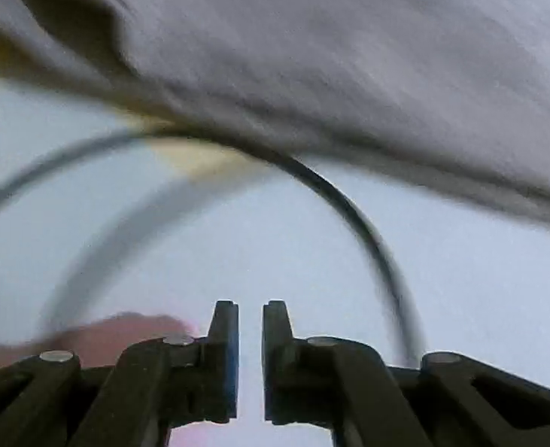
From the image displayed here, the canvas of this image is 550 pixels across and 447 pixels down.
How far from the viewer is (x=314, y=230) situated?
216 millimetres

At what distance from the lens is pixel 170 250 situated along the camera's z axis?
0.197 metres

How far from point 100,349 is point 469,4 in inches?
9.16

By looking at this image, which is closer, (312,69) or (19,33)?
(19,33)

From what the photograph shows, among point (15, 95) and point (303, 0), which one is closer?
point (15, 95)

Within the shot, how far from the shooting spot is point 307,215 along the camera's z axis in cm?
21.7

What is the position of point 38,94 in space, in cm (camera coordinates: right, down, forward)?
(-8.5, -4.6, 18.8)

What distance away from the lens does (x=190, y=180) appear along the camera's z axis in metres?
0.203

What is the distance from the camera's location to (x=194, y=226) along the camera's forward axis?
201 millimetres

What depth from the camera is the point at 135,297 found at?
0.189m

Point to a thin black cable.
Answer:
(341, 202)

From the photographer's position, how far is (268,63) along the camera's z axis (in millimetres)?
221

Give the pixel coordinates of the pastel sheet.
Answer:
(512, 296)

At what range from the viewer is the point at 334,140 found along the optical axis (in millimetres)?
224

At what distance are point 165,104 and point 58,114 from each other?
0.130 feet

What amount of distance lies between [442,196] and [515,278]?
53mm

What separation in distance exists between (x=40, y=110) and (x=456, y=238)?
176 millimetres

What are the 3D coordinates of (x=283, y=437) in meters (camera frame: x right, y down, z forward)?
(0.003, 0.074, 0.185)
